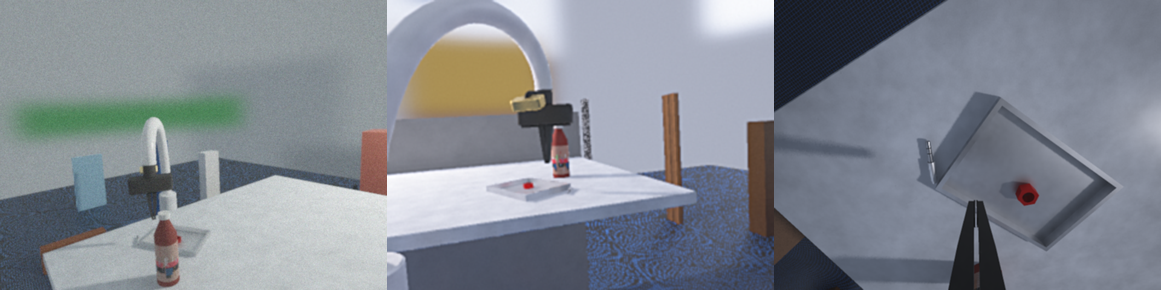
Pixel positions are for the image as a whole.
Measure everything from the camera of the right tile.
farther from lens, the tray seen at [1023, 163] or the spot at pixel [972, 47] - the tray seen at [1023, 163]
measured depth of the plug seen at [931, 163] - 22.8 centimeters
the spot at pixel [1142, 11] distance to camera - 17.3 centimeters
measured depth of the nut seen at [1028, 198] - 24.5 centimeters
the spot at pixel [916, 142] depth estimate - 22.8 centimeters
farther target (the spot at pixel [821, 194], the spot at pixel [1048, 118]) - the spot at pixel [821, 194]
